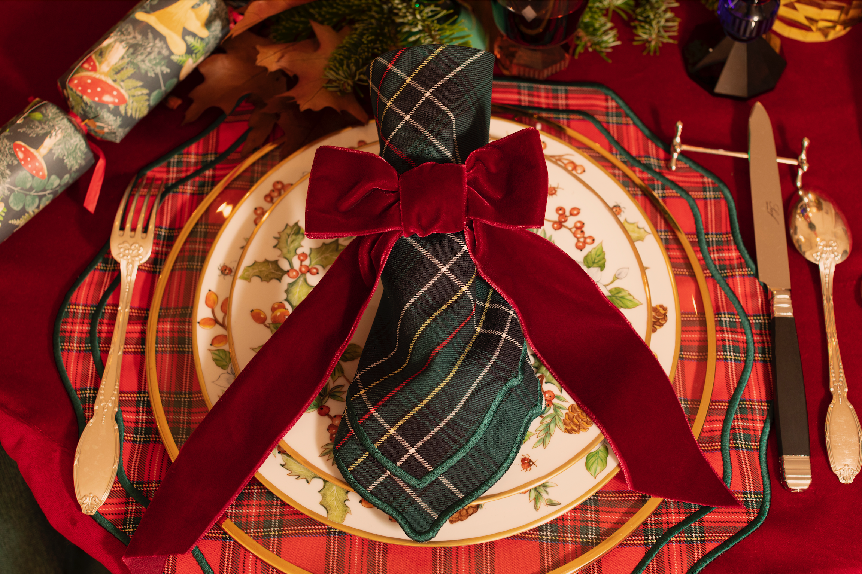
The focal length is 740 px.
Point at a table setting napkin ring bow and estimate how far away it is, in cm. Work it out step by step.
Position in the image: (434, 325)
Edge pixels: (154, 570), (546, 174)
Span in the image = √((546 - 154)² + (570 - 174)²) = 557 px
True span ≈ 29.5 cm
Distance from the camera = focal length × true span / span in the image = 740 × 29.5 / 557 = 39.2 cm
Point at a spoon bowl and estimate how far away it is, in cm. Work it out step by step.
Position in the image: (819, 228)
Edge pixels: (797, 194), (840, 261)
Span in the image = √((840 - 797)² + (261 - 194)²) = 80 px
True span ≈ 5.0 cm
Distance from the camera = focal length × true span / span in the image = 740 × 5.0 / 80 = 46.2 cm
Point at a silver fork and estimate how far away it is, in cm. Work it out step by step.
Position in the image: (107, 398)
Edge pixels: (86, 512), (143, 183)
Span in the image = √((143 - 86)² + (512 - 183)²) = 334 px
True span ≈ 19.1 cm
Distance from the camera = focal length × true span / span in the image = 740 × 19.1 / 334 = 42.3 cm
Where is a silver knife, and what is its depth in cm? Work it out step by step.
Position in the image: (779, 302)
Edge pixels: (758, 101), (797, 491)
Span in the image = √((797 - 758)² + (491 - 101)²) = 392 px
True span ≈ 23.3 cm
Distance from the camera = focal length × true span / span in the image = 740 × 23.3 / 392 = 44.0 cm
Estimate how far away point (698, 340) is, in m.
0.425
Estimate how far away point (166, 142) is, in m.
0.510
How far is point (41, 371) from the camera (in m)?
0.441
